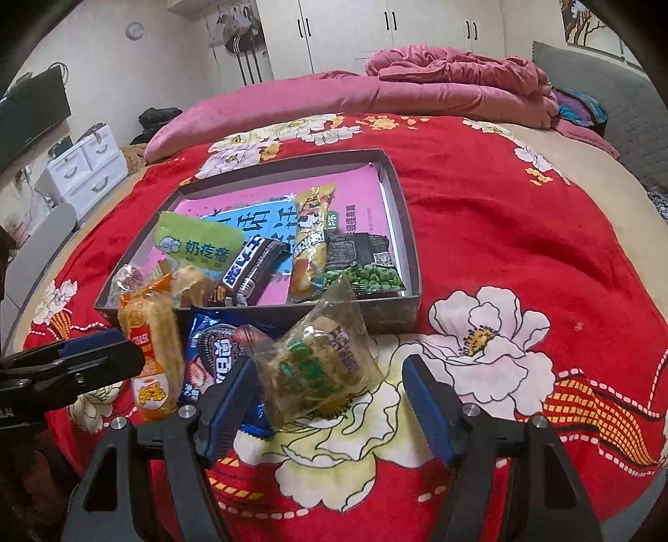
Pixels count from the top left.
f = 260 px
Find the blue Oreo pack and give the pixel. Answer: (x=209, y=355)
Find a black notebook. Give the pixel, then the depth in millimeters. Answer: No black notebook visible
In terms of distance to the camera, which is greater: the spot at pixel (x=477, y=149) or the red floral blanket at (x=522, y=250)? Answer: The spot at pixel (x=477, y=149)
